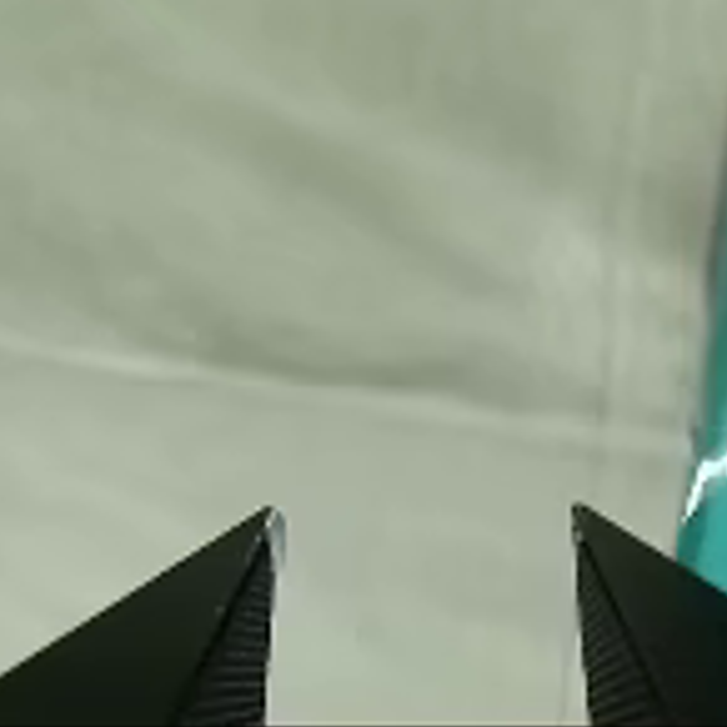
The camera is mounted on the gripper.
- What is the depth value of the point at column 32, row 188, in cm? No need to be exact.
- Around 25 cm
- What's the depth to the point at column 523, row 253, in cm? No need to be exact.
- Around 22 cm
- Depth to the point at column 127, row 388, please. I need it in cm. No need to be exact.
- Around 27 cm
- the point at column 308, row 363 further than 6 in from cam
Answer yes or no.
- Yes
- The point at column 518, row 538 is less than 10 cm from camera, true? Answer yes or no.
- No
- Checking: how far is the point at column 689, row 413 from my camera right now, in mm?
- Around 228 mm
